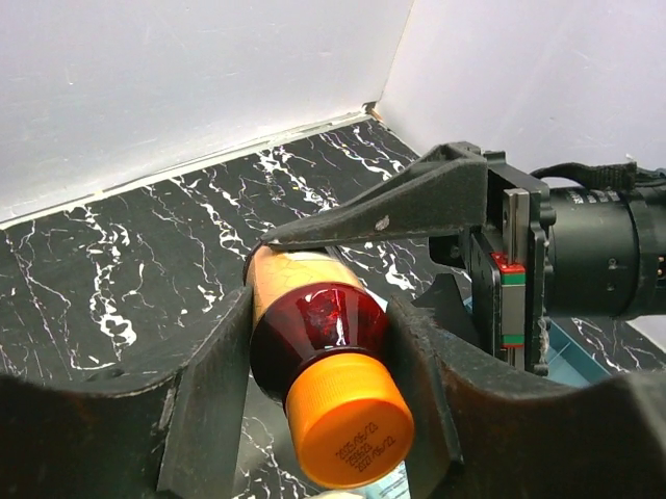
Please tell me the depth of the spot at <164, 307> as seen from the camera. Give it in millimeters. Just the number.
418
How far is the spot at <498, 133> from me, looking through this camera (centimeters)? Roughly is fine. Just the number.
64
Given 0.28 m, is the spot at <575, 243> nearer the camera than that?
Yes.
